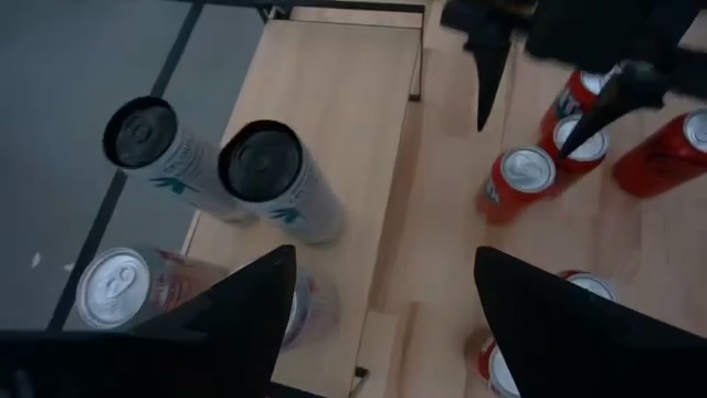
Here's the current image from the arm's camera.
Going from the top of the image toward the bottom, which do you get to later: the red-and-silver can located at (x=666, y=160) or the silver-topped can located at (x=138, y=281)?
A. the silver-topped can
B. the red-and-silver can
A
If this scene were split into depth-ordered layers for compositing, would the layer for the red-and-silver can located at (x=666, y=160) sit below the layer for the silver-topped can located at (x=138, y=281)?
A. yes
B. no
A
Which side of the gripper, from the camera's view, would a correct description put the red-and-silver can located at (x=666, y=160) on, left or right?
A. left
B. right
B
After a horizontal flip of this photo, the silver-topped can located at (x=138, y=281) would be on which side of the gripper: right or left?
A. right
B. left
A
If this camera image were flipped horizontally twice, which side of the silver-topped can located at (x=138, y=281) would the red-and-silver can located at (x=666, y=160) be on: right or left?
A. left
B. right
B
